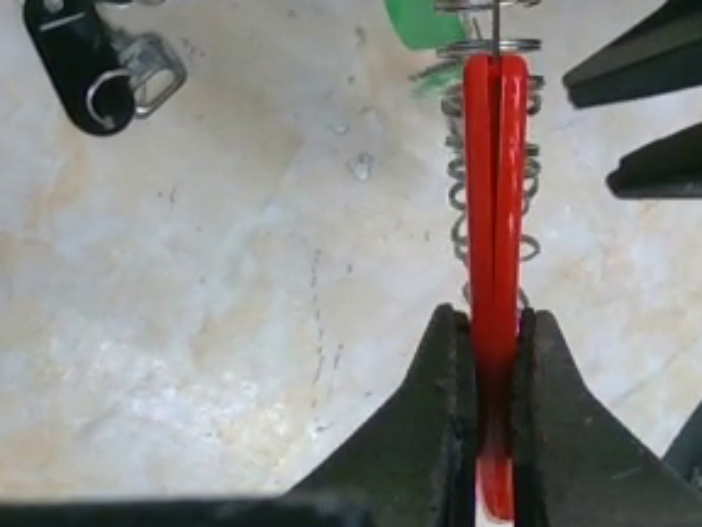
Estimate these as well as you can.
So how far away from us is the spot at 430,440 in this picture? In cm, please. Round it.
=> ~9 centimeters
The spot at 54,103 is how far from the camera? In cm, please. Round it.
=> ~31 centimeters
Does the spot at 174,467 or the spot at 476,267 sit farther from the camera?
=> the spot at 174,467
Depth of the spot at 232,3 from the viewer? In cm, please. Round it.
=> ~30 centimeters
